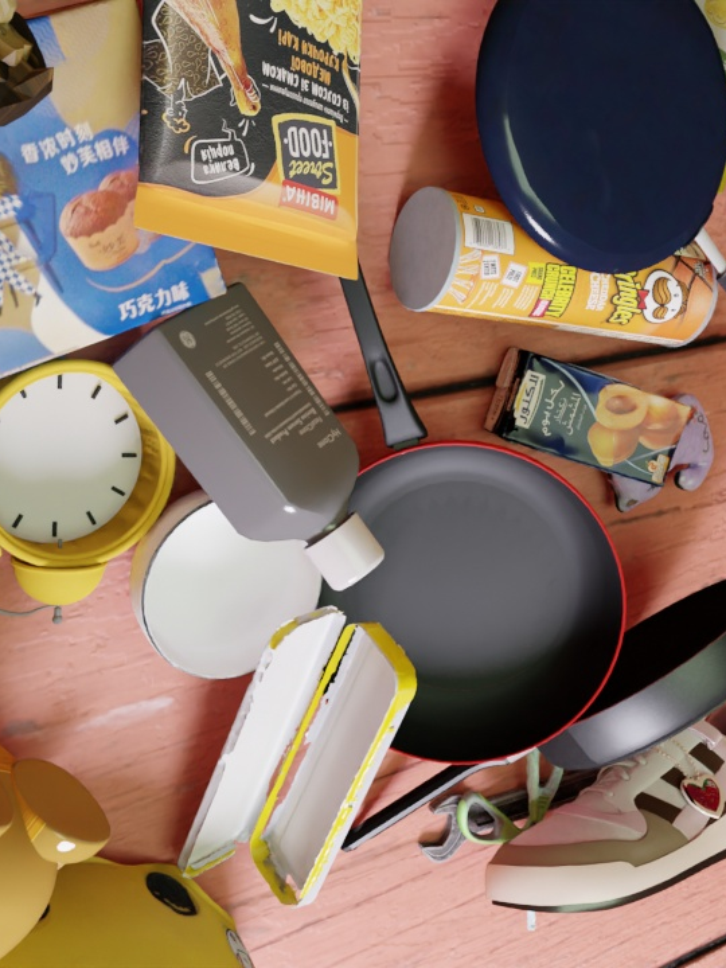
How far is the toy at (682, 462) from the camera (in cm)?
92.0
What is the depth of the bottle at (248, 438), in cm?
68.5
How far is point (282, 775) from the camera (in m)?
0.72
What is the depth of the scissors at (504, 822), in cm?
95.5
